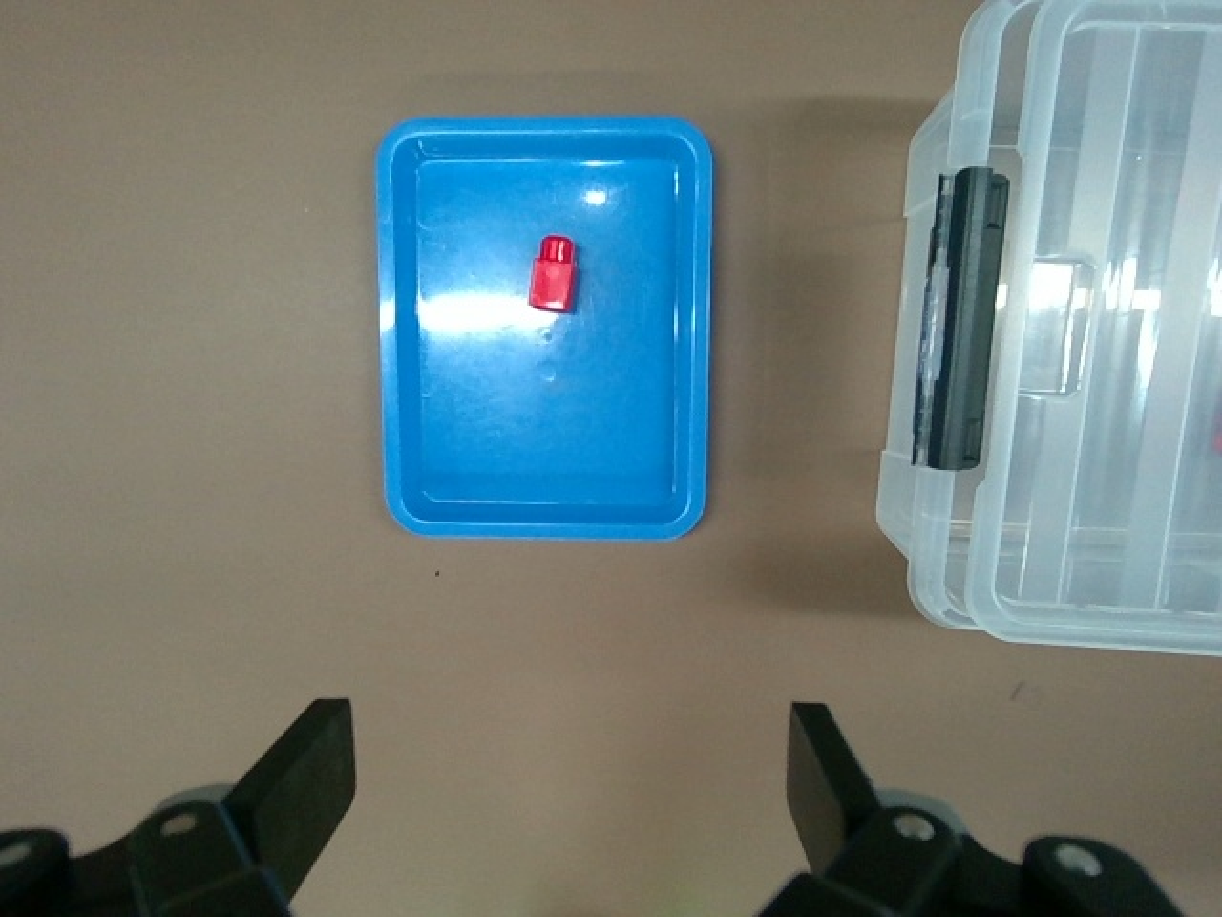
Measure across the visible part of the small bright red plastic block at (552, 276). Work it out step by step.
True size ≈ 5.9 cm
Edge pixels: (550, 310), (556, 236)
Size in pixels = √((556 - 550)² + (310 - 236)²) = 74 px
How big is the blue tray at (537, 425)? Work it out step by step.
True size ≈ 33.0 cm
Edge pixels: (544, 119), (544, 535)
Size in pixels = 535 - 119 = 416 px
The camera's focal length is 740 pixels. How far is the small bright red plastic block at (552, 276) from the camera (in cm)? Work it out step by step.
Distance from the camera = focal length · true size / size in pixels = 740 · 5.9 / 74 = 59.0 cm
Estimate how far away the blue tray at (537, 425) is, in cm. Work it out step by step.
Distance from the camera = focal length · true size / size in pixels = 740 · 33.0 / 416 = 58.7 cm
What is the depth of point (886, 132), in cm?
59.1
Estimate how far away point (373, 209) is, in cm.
60.9
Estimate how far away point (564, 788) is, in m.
0.674
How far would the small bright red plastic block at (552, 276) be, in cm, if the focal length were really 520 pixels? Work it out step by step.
Distance from the camera = focal length · true size / size in pixels = 520 · 5.9 / 74 = 41.5 cm
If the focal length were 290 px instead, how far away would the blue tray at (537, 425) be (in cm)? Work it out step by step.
Distance from the camera = focal length · true size / size in pixels = 290 · 33.0 / 416 = 23.0 cm
